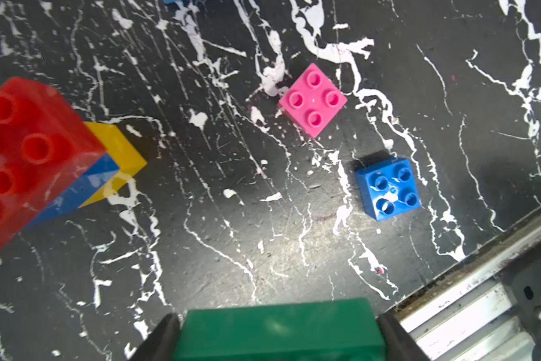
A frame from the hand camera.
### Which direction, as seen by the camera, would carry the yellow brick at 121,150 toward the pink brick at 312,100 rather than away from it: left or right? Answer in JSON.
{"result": "right"}

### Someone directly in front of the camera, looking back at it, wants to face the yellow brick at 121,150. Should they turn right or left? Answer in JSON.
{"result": "right"}

